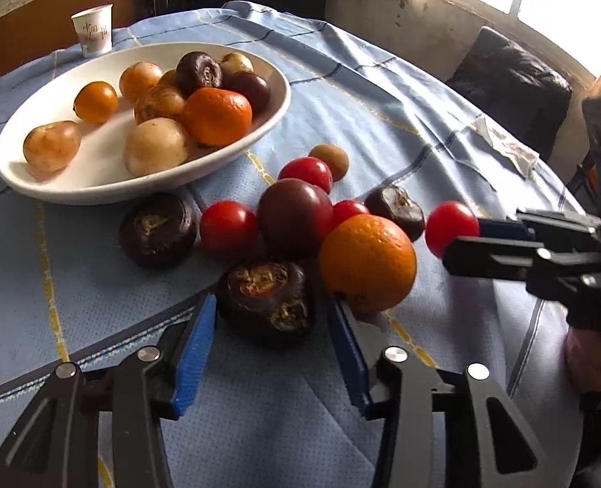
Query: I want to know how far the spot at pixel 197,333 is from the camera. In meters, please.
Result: 0.090m.
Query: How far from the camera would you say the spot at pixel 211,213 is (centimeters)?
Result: 13.4cm.
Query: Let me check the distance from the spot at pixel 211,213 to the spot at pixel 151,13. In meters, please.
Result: 1.282m.
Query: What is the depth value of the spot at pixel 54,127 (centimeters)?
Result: 13.0cm.
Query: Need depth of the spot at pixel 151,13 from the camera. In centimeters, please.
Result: 79.0cm.
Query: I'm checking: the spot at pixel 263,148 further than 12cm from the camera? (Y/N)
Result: Y.
